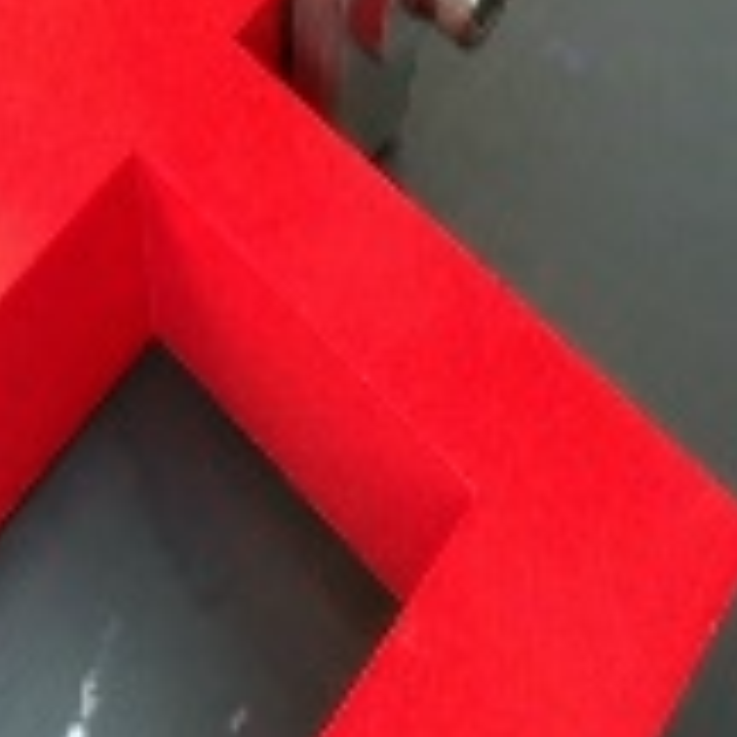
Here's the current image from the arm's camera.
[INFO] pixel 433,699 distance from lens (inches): 3.9
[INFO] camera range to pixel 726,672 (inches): 5.1
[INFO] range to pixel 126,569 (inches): 4.9
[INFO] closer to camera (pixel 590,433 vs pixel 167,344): pixel 590,433
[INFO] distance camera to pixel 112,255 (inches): 4.9
